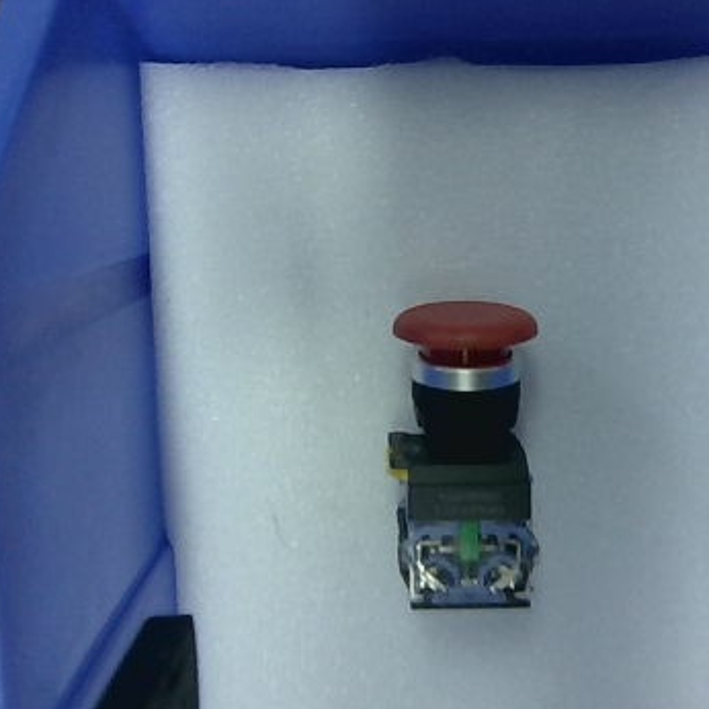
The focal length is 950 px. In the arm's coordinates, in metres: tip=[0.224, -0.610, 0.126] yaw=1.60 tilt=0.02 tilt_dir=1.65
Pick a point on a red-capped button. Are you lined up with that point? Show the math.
Red-capped button: at (460, 335)
Spot straight below the gripper: (462, 480)
Offset right in the picture ≈ -0.001 m
Offset up in the picture ≈ 0.037 m
Picture right, in the arm's axes = (cos(yaw), sin(yaw)) = (cos(1.60), sin(1.60)) = (-0.029, 1.000)
Picture up, in the arm's axes = (-sin(yaw), cos(yaw)) = (-1.000, -0.029)
Move = offset right × picture right + offset up × picture up = -0.001 × (-0.029, 1.000) + 0.037 × (-1.000, -0.029) = (-0.037, -0.002) m
Target = tip + move = (0.224, -0.610) + (-0.037, -0.002) = (0.187, -0.612) m
Length of the move = √((-0.037)² + (-0.002)²) = 0.037 m
Lined up (within 0.02 m)? 0.037 ≥ 0.02, so no
